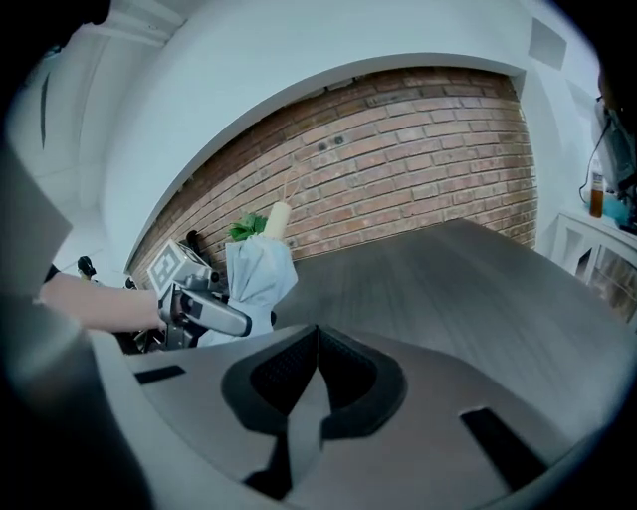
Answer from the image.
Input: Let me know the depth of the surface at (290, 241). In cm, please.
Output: ~73.3 centimetres
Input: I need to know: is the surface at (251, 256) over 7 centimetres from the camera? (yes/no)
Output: yes
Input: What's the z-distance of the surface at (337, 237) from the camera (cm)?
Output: ~67.2 centimetres
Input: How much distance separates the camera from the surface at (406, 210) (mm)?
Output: ~561 millimetres
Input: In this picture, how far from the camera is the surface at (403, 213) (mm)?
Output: ~568 millimetres
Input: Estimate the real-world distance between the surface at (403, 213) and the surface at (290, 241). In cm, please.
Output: ~53.2 centimetres
